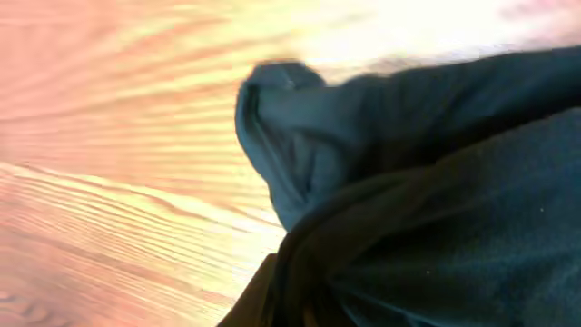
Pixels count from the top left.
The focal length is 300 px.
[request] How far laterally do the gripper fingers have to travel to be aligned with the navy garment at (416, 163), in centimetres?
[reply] It comes to 6.4 centimetres right.
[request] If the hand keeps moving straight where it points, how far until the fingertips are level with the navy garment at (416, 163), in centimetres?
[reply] It's 6.3 centimetres.
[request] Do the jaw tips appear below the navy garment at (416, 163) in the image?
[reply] Yes.
